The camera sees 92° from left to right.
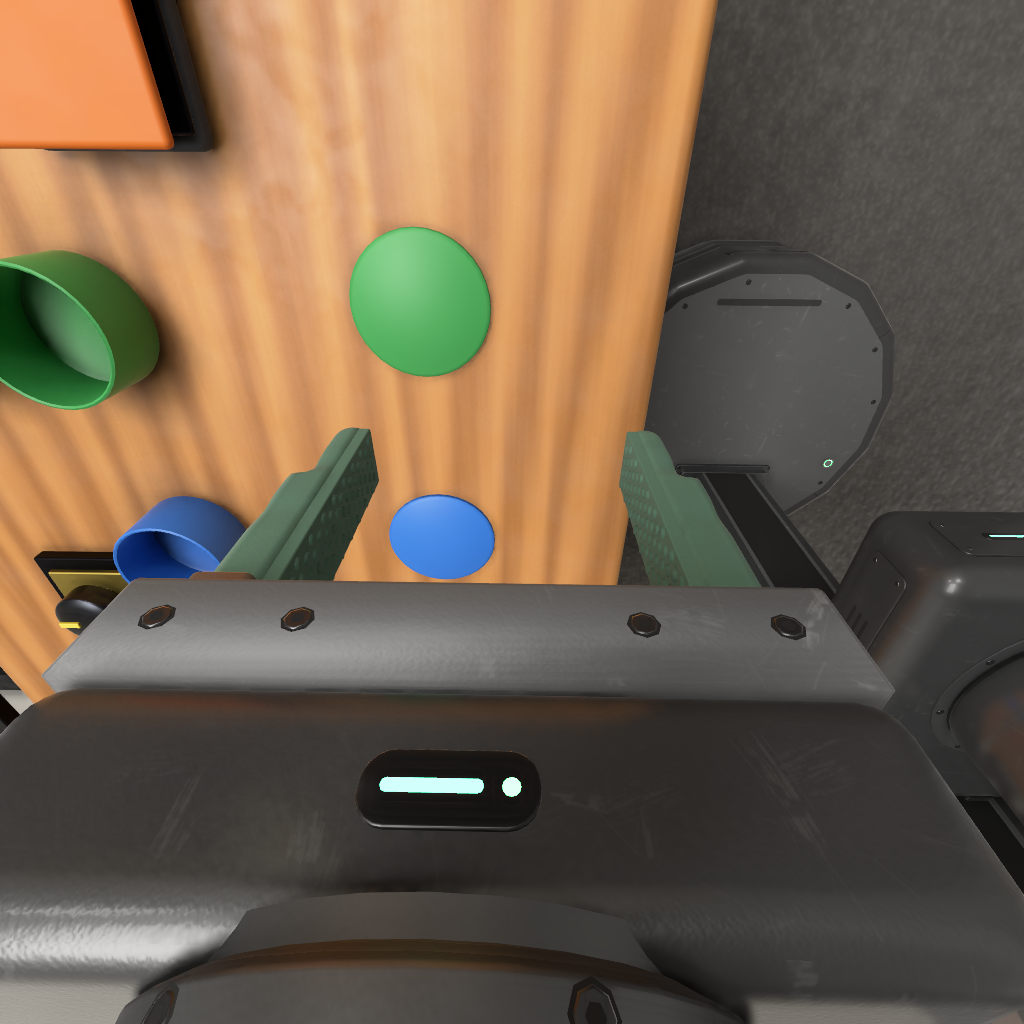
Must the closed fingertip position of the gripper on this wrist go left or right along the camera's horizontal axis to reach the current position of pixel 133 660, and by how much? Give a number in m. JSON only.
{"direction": "left", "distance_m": 0.046}

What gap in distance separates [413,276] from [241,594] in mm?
298

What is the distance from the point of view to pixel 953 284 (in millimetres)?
1002

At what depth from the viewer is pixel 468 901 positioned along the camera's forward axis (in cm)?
4.0

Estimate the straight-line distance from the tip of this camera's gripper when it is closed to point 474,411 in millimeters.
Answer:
227

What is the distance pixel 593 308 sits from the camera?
1.106ft

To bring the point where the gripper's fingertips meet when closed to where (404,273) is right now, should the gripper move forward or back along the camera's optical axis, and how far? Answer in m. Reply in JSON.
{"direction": "forward", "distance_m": 0.159}

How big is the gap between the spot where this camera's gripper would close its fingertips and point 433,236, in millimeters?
218

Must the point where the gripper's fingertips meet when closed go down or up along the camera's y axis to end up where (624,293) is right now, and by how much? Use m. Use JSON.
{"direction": "up", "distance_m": 0.129}

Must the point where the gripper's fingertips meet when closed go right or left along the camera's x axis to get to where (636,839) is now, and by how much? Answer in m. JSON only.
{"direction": "right", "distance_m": 0.016}

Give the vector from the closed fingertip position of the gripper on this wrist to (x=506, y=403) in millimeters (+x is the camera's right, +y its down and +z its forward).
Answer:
(0, -65, 214)

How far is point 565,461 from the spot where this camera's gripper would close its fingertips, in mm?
248

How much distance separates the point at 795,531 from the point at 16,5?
93.1 cm

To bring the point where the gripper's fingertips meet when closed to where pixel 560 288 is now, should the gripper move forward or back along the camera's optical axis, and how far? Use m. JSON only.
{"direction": "forward", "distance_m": 0.167}

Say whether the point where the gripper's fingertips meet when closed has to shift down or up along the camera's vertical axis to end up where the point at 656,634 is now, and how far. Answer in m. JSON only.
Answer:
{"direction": "down", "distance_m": 0.036}

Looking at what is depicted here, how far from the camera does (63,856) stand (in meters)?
0.05

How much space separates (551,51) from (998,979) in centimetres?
36.2

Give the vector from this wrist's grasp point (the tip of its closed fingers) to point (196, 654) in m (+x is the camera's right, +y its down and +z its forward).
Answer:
(-0.038, 0.038, -0.096)

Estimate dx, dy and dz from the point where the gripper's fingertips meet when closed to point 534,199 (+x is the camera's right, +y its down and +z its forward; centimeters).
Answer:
(1.8, -17.3, 13.9)

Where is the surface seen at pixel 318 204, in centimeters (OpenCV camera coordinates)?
(-12.0, -19.0, 30.5)
